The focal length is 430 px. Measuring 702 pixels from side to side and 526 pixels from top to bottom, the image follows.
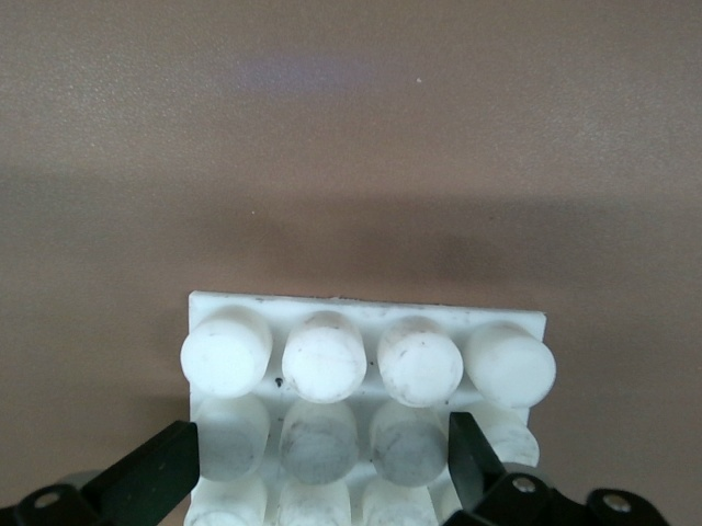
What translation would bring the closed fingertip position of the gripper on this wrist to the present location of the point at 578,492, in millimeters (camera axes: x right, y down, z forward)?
(104, 35, 10)

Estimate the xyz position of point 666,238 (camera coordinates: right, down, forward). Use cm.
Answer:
(11.4, -1.0, 15.4)

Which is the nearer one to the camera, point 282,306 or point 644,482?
point 282,306

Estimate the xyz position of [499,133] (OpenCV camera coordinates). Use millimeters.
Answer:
(49, -45, 143)

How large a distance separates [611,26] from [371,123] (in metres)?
0.085

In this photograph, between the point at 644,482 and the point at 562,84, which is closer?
the point at 562,84

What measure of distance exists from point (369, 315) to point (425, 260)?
28 mm

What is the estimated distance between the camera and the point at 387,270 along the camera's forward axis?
5.95 inches

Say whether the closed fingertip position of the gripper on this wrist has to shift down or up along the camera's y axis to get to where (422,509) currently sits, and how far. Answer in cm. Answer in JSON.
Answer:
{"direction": "down", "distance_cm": 2.3}

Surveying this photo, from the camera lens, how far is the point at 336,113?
0.139 meters

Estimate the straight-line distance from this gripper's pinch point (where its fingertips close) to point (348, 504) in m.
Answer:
0.031

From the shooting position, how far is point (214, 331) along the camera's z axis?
13.0 cm

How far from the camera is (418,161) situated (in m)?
0.144

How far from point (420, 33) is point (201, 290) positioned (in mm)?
113

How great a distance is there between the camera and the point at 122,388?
0.155m

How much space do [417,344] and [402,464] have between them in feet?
0.134

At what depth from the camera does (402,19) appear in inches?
5.28

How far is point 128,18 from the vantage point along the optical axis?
0.130 metres

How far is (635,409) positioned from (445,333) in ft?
0.305

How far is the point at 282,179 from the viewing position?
0.143 metres

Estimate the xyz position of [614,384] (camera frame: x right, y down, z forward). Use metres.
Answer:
(0.102, 0.047, 0.164)

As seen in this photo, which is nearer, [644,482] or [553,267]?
[553,267]

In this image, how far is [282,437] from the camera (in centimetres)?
13.9

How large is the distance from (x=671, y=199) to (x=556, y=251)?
45mm

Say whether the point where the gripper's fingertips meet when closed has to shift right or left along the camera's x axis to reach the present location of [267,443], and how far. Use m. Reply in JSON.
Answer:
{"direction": "left", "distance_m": 0.020}
